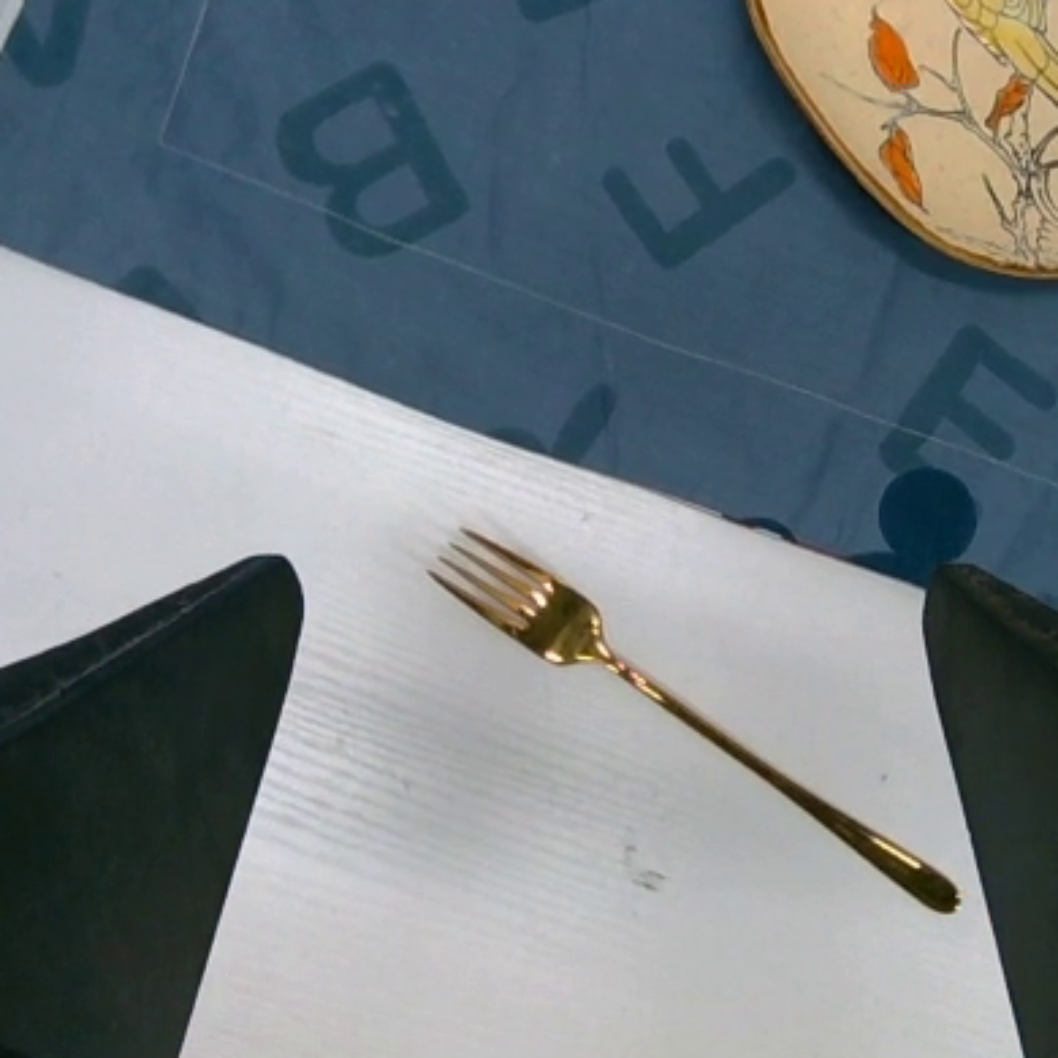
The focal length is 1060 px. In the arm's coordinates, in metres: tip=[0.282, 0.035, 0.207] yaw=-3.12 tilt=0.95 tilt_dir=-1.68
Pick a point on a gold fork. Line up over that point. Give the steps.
Gold fork: pixel (508, 590)
Spot straight below the gripper: (526, 542)
Gap right in the image: about -0.005 m
Gap up in the image: about -0.015 m
Image right, in the arm's axes = (cos(yaw), sin(yaw)) = (cos(-3.12), sin(-3.12)) = (-1.000, -0.022)
Image up, in the arm's axes = (-sin(yaw), cos(yaw)) = (0.022, -1.000)
Move = gap right * image right + gap up * image up = -0.005 * (-1.000, -0.022) + (-0.015) * (0.022, -1.000) = (0.005, 0.015) m
Goal = tip + move = (0.282, 0.035) + (0.005, 0.015) = (0.287, 0.050) m
Distance to move = sqrt(0.005^2 + 0.015^2) = 0.016 m
Lined up before the move (within 0.02 m)? 0.016 < 0.02, so yes
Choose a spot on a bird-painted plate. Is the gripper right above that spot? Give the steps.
Bird-painted plate: pixel (1037, 6)
Spot straight below the gripper: (526, 542)
Gap right in the image: about 0.170 m
Gap up in the image: about 0.182 m
Image right, in the arm's axes = (cos(yaw), sin(yaw)) = (cos(-3.12), sin(-3.12)) = (-1.000, -0.022)
Image up, in the arm's axes = (-sin(yaw), cos(yaw)) = (0.022, -1.000)
Move = gap right * image right + gap up * image up = 0.170 * (-1.000, -0.022) + 0.182 * (0.022, -1.000) = (-0.166, -0.186) m
Goal = tip + move = (0.282, 0.035) + (-0.166, -0.186) = (0.116, -0.151) m
Distance to move = sqrt((-0.166)^2 + (-0.186)^2) = 0.249 m
Lined up (within 0.02 m)? 0.249 >= 0.02, so no
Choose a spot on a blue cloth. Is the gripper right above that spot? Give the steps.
Blue cloth: pixel (381, 82)
Spot straight below the gripper: (526, 542)
Gap right in the image: about -0.047 m
Gap up in the image: about 0.145 m
Image right, in the arm's axes = (cos(yaw), sin(yaw)) = (cos(-3.12), sin(-3.12)) = (-1.000, -0.022)
Image up, in the arm's axes = (-sin(yaw), cos(yaw)) = (0.022, -1.000)
Move = gap right * image right + gap up * image up = -0.047 * (-1.000, -0.022) + 0.145 * (0.022, -1.000) = (0.050, -0.144) m
Goal = tip + move = (0.282, 0.035) + (0.050, -0.144) = (0.332, -0.109) m
Distance to move = sqrt(0.050^2 + (-0.144)^2) = 0.152 m
Lined up (within 0.02 m)? 0.152 >= 0.02, so no
